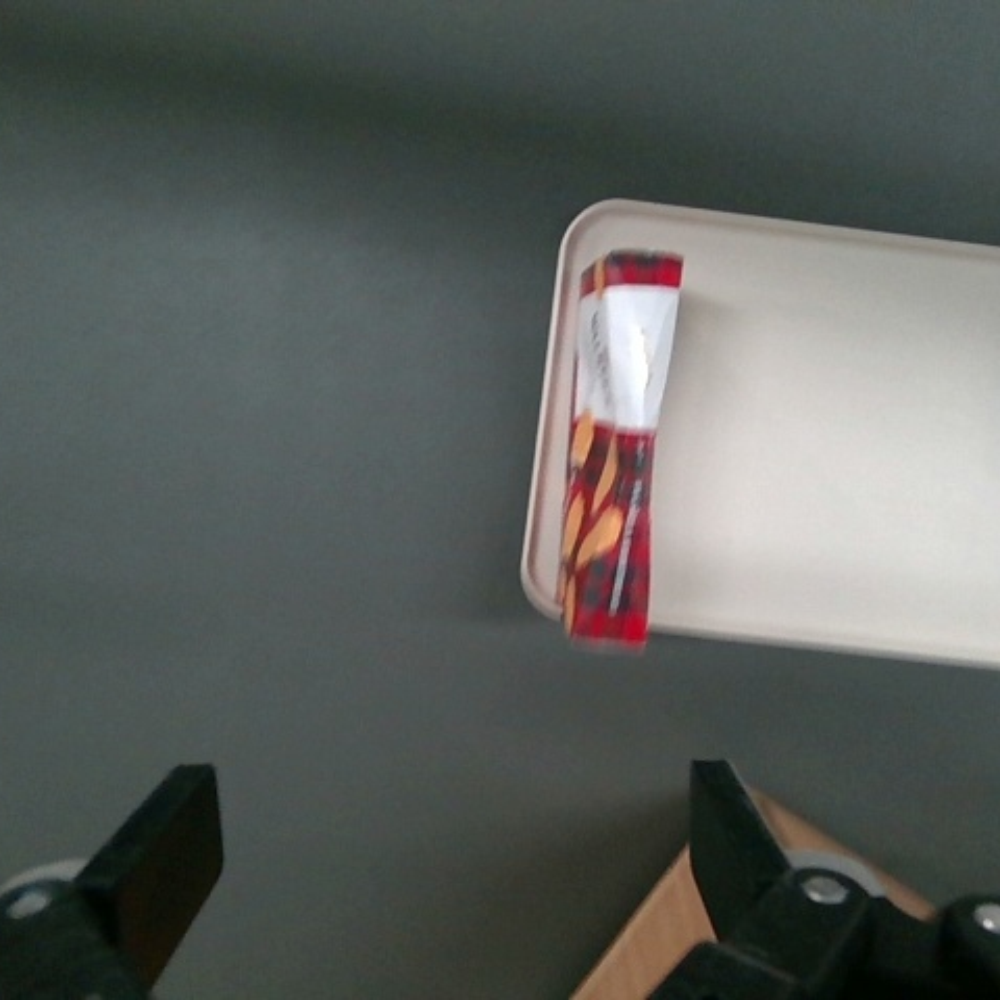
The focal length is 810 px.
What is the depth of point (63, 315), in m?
0.517
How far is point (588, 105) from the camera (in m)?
0.496
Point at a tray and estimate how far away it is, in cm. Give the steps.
Pixel: (878, 461)
Edge pixels: (813, 644), (865, 232)
Size in pixels = √((865 - 813)² + (644 - 232)²) = 415 px
Actual size ≈ 26.8 cm
Depth = focal length × actual size / size in pixels = 810 × 26.8 / 415 = 52.3 cm
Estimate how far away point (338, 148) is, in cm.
50.1
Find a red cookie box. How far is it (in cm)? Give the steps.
Pixel: (617, 480)
Edge pixels: (596, 640), (634, 250)
Size in pixels = √((634 - 596)² + (640 - 250)²) = 392 px
Actual size ≈ 20.7 cm
Depth = focal length × actual size / size in pixels = 810 × 20.7 / 392 = 42.8 cm
